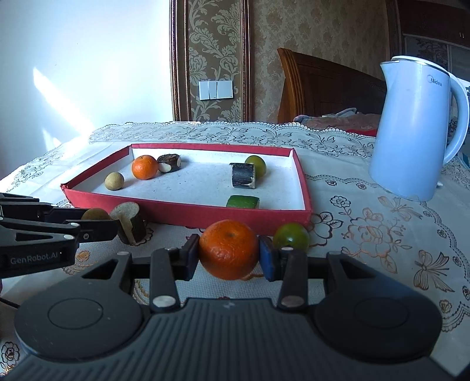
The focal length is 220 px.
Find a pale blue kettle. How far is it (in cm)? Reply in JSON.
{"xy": [410, 154], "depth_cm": 25.3}
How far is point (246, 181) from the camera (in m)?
0.287
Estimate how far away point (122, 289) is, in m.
0.062
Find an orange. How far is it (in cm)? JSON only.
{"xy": [229, 254], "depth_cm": 11.7}
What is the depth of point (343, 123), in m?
1.086
